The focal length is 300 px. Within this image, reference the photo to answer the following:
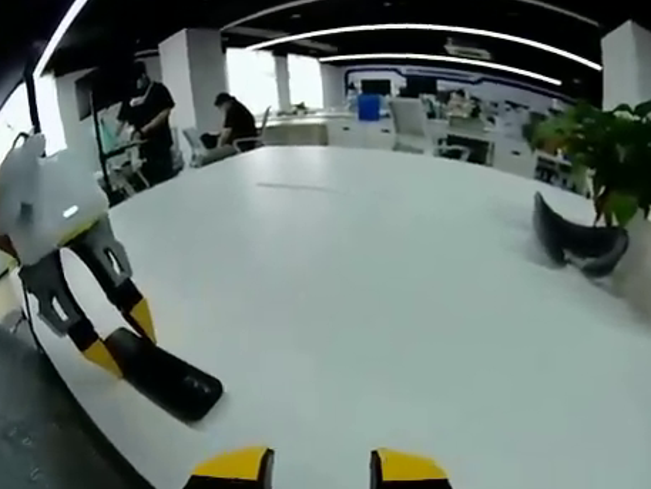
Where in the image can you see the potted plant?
(636,167)

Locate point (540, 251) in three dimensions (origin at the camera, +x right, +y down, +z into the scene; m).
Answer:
(0.335, -0.006, 0.385)

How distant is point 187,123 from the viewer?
10.961 feet

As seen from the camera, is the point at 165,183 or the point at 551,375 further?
the point at 165,183

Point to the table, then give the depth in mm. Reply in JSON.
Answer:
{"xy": [429, 311], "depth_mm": 273}

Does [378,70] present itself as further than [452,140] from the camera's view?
Yes

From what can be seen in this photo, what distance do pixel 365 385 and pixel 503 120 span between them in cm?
349.7

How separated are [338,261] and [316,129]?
9.579ft

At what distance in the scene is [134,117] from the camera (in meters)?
1.94

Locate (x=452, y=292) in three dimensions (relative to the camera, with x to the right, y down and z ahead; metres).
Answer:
(0.136, 0.047, 0.299)

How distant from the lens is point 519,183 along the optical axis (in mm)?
782

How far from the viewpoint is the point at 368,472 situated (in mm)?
139

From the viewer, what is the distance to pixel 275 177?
0.77 metres

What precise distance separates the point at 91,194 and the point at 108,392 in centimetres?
17.2

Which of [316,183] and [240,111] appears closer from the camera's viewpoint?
[316,183]

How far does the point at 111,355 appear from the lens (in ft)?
0.64

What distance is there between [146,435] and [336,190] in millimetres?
558

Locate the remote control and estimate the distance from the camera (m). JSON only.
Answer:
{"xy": [165, 378], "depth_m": 0.193}

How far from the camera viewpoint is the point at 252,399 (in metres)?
0.19

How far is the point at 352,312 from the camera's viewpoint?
0.28 m
